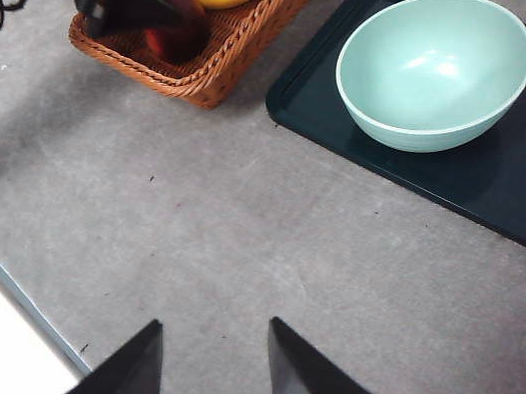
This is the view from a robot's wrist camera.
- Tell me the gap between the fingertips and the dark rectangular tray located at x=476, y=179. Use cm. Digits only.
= 27.2
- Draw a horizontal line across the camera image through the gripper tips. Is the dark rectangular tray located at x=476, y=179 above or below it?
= above
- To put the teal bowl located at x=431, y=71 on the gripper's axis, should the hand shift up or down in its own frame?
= up
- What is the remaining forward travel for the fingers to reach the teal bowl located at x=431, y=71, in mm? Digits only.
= 270
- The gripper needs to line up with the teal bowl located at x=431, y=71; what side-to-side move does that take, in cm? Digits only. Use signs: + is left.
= -17.0
